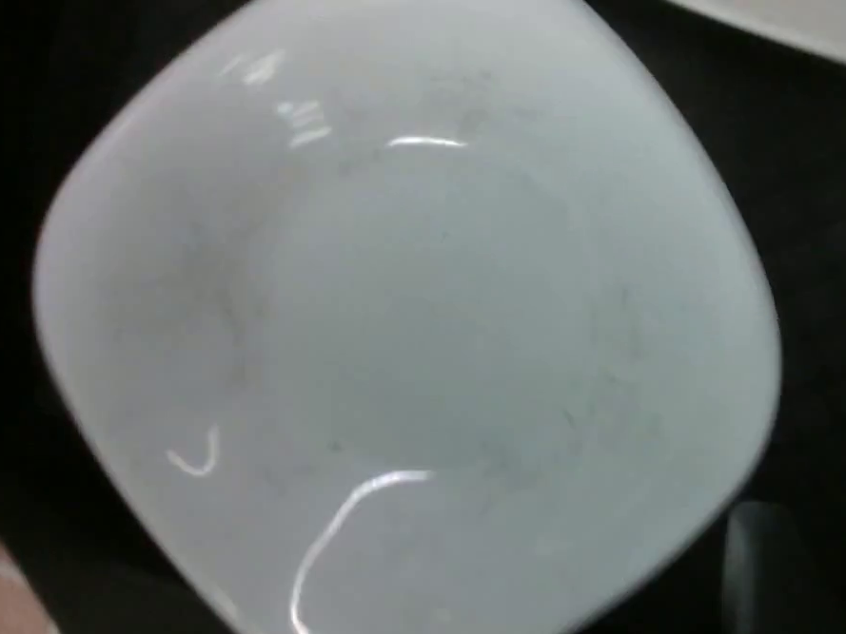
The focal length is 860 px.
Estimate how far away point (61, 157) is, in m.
0.19
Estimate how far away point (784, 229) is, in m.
0.19
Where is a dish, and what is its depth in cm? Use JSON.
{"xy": [403, 307], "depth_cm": 19.0}
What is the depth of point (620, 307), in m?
0.18
